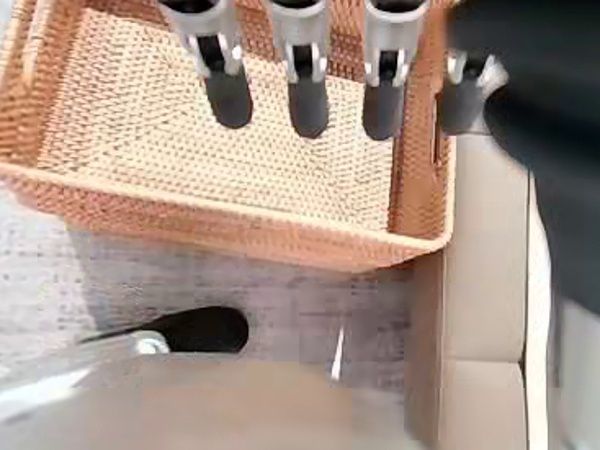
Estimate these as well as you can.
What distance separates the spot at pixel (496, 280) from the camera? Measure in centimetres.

Approx. 43.7 centimetres

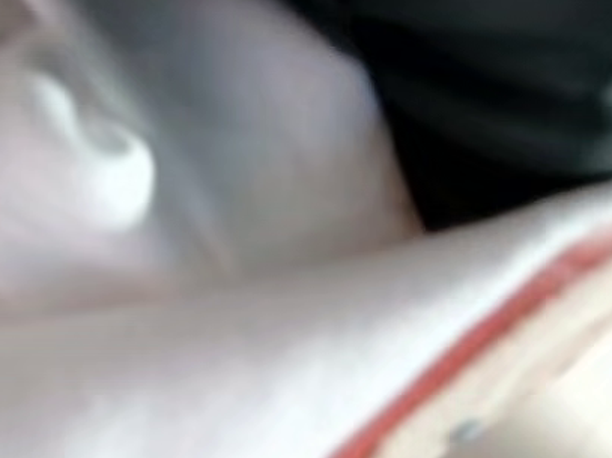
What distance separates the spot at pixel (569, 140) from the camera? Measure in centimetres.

Approx. 6.4 centimetres

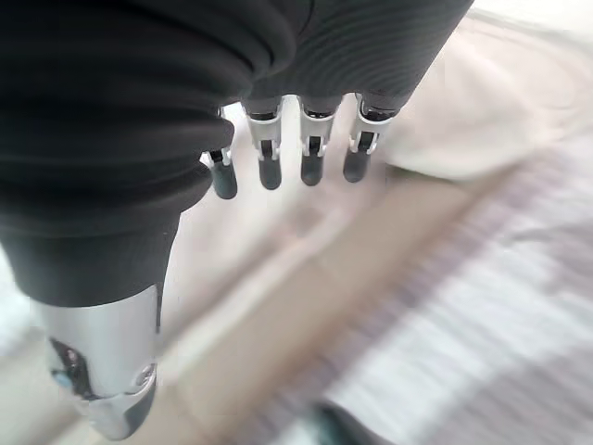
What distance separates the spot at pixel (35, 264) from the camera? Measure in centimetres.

Approx. 5.2 centimetres

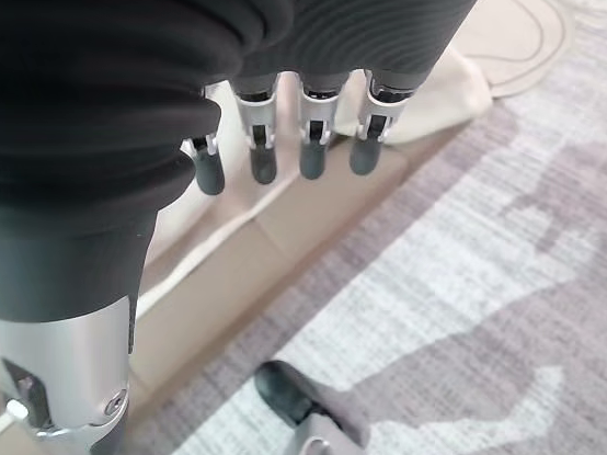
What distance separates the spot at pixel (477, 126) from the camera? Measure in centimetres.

Approx. 79.4 centimetres

